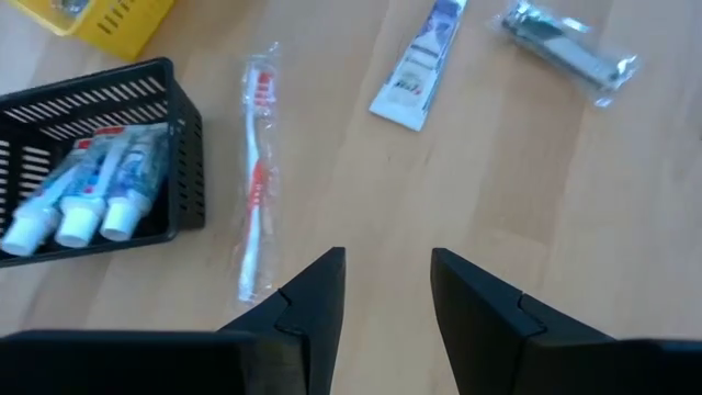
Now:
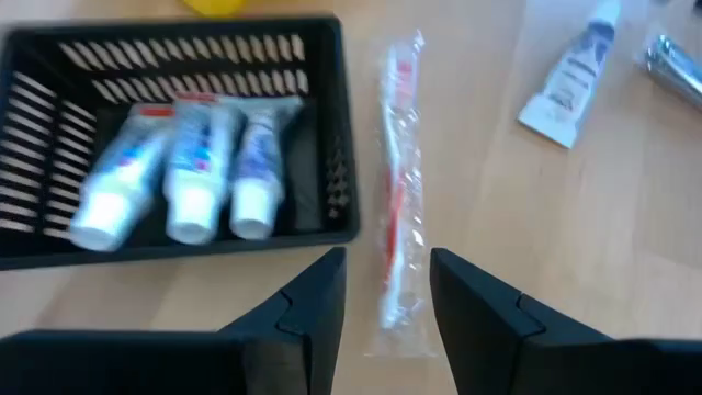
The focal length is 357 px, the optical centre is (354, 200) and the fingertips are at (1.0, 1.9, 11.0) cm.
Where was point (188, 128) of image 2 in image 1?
[88, 161]
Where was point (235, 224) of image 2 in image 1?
[103, 232]
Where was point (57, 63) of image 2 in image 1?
[9, 122]
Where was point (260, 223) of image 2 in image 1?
[117, 230]
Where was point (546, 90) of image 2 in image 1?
[393, 78]
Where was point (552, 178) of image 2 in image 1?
[399, 161]
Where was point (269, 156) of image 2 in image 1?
[136, 177]
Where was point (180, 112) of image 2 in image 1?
[90, 146]
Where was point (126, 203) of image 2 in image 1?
[38, 222]
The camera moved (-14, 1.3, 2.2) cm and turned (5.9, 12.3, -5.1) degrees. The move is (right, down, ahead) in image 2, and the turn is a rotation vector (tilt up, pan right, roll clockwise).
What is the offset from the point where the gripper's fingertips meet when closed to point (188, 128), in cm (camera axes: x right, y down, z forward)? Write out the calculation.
Match in image 1: (88, 161)
Lens distortion: small
With the camera's turn undone = (88, 161) rotated by (-5.9, -12.3, 5.1) degrees = (-48, 161)
Disparity in x = -48 − 188 = -236 px
Pixels from centre = -48 − 354 = -402 px
Depth = (focal length × move right − pixels from centre × move ahead) / disparity = (357 × (-14) − (-402) × 2.2) / (-236) = (-4998 − (-884.4)) / (-236) = -4113.6 / (-236) = 17.4 cm
Right of the camera = (x − centre x) × depth / focal length = (188 − 354) × 17.4 / 357 = -8.1 cm
Down from the camera = (y − centre y) × depth / focal length = (128 − 200) × 17.4 / 357 = -3.5 cm
From the fingertips = (right, down, depth) − fingertips = (-8.1, -3.5, 17.4) − (1.0, 1.9, 11.0) = (-9.1, -5.4, 6.4) cm
Is that point where the fingertips would close? no
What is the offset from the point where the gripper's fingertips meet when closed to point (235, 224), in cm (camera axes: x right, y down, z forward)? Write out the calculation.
Match in image 1: (103, 232)
Lens distortion: small
With the camera's turn undone = (103, 232) rotated by (-5.9, -12.3, 5.1) degrees = (-43, 249)
Disparity in x = -43 − 235 = -278 px
Pixels from centre = -43 − 354 = -397 px
Depth = (focal length × move right − pixels from centre × move ahead) / disparity = (357 × (-14) − (-397) × 2.2) / (-278) = (-4998 − (-873.4)) / (-278) = -4124.6 / (-278) = 14.8 cm
Right of the camera = (x − centre x) × depth / focal length = (235 − 354) × 14.8 / 357 = -4.9 cm
Down from the camera = (y − centre y) × depth / focal length = (224 − 200) × 14.8 / 357 = 1.0 cm
From the fingertips = (right, down, depth) − fingertips = (-4.9, 1.0, 14.8) − (1.0, 1.9, 11.0) = (-5.9, -0.9, 3.8) cm
Is that point where the fingertips would close? no
